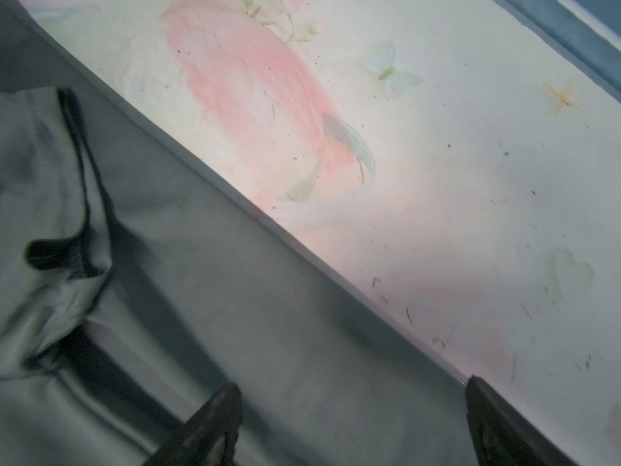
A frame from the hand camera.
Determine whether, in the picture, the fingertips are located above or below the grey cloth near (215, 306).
In the picture, the fingertips are below the grey cloth near (215, 306).

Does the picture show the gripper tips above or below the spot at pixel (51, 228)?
In the picture, the gripper tips are below the spot at pixel (51, 228).

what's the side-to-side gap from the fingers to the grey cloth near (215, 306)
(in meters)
It's 0.080 m left.

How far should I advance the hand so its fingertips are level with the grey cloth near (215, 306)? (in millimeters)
66 mm ahead.

